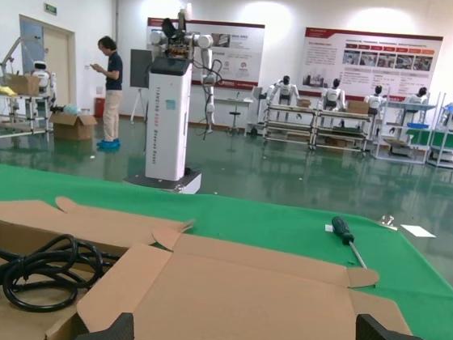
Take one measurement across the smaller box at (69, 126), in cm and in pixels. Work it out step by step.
Real size: about 61.5 cm
Edge pixels: (54, 125), (93, 128)
Apparent size = sqrt((93 - 54)^2 + (128 - 125)^2) = 39 px
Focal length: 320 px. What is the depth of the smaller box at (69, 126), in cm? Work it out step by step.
Depth = focal length * real size / apparent size = 320 * 61.5 / 39 = 504.6 cm
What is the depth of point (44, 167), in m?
3.662
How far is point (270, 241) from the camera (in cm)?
61.1
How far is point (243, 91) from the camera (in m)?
6.748
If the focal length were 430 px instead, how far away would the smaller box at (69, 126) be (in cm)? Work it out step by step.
Depth = focal length * real size / apparent size = 430 * 61.5 / 39 = 678.1 cm
